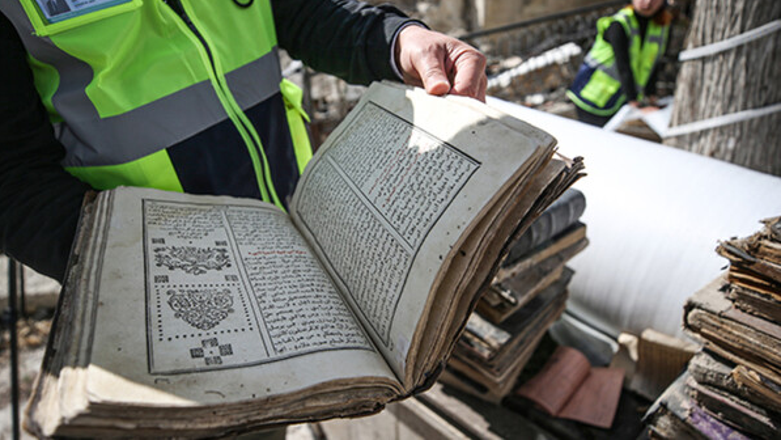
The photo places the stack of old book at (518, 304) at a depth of 66.2 centimeters.
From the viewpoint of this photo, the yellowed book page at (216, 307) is 43.4 centimeters away.
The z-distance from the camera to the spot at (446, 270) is 40.9 centimeters.
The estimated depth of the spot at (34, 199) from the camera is 49.2 centimeters.
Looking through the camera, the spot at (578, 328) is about 84.9 centimeters away.
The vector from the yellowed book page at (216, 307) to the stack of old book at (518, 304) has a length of 40.7 centimeters.
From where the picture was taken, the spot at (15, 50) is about 50.2 centimeters away.
